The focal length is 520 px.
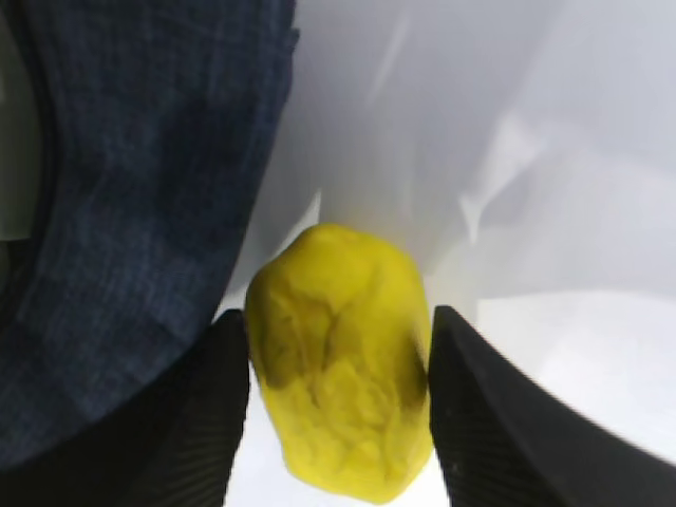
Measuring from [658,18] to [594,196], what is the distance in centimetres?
4.1

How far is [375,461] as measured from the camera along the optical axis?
4.71 inches

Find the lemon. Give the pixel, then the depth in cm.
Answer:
(338, 360), 11.6 cm

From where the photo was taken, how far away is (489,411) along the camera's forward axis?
0.255ft

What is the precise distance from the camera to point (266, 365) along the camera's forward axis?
0.121m

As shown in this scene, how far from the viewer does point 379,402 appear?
0.383ft

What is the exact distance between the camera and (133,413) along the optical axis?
77 millimetres

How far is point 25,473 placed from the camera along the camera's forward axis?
6.1 cm

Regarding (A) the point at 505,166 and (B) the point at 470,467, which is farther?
(A) the point at 505,166

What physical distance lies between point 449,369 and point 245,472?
0.136 meters

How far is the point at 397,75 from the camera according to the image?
13.8cm

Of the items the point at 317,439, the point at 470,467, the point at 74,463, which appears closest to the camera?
the point at 74,463

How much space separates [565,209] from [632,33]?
0.137ft

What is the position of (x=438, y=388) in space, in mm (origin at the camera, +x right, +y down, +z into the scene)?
(20, 31, 107)

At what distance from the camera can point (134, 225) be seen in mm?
152

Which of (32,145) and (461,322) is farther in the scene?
(32,145)

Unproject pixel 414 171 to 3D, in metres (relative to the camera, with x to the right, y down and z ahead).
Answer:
(0.021, -0.017, 0.144)

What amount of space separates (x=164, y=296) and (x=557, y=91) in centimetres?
12.2
